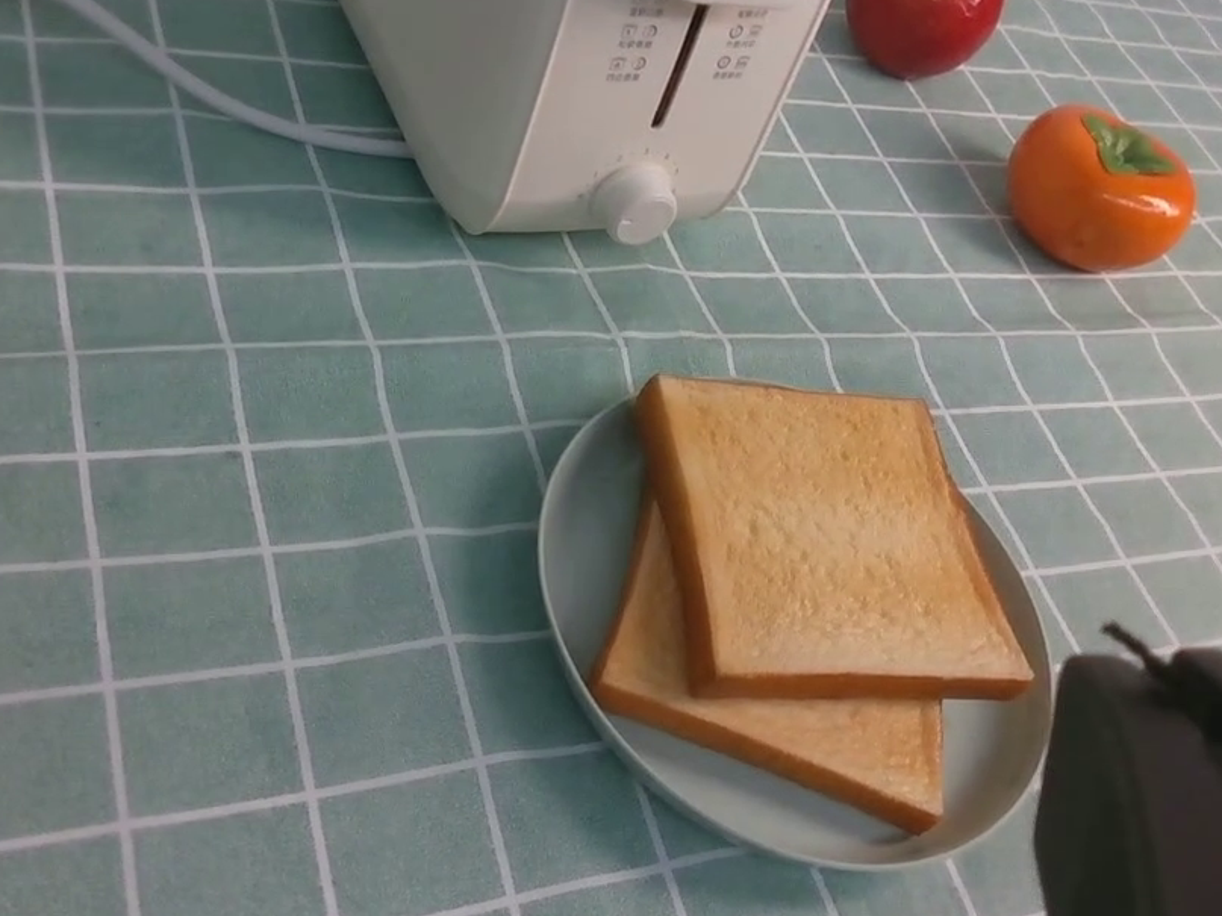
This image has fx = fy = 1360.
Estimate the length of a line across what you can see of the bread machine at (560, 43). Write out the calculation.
Physical size ≈ 17.0 cm
Edge pixels: (361, 43), (809, 43)
Apparent size = 809 − 361 = 448 px
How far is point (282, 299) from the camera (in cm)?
47.0
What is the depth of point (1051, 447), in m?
0.588
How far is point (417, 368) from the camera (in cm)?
47.5
